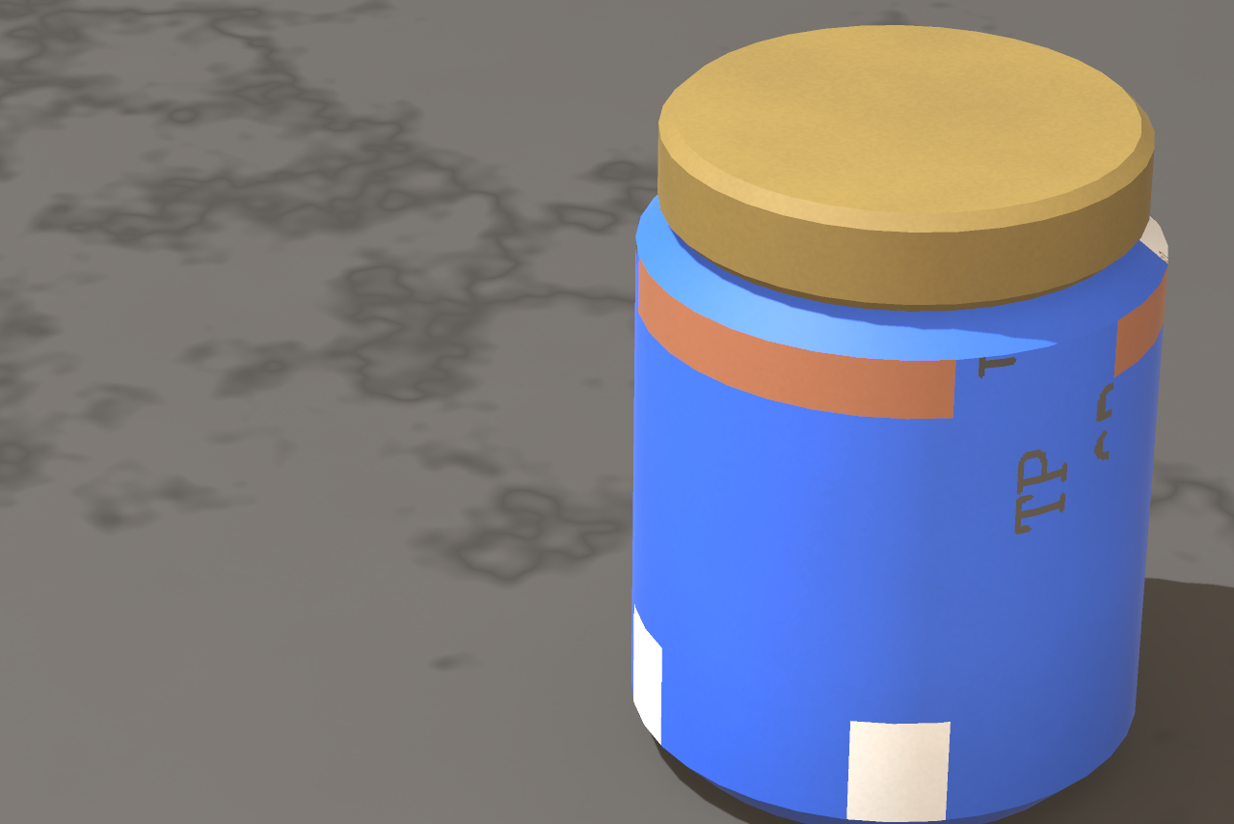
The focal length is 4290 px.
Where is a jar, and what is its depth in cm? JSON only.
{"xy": [895, 424], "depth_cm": 59.6}
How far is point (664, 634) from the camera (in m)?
0.64
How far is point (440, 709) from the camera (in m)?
0.66
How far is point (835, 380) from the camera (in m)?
0.59
